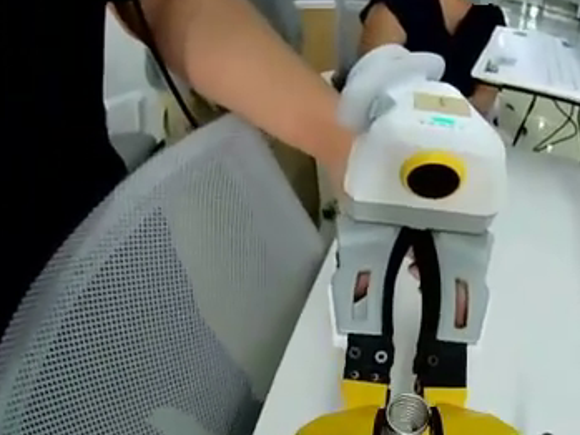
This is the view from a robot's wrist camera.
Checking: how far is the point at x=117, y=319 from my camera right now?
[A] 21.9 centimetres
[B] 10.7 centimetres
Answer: [A]
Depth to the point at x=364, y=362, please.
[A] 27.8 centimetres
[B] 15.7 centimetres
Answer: [B]
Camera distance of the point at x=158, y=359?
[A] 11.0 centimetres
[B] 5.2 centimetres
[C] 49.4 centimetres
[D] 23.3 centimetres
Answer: [D]
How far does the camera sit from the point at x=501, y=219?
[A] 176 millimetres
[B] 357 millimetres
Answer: [B]
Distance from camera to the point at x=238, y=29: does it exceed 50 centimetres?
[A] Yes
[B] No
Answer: [B]
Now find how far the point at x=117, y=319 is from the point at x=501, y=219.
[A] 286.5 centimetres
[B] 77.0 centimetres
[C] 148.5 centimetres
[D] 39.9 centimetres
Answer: [D]
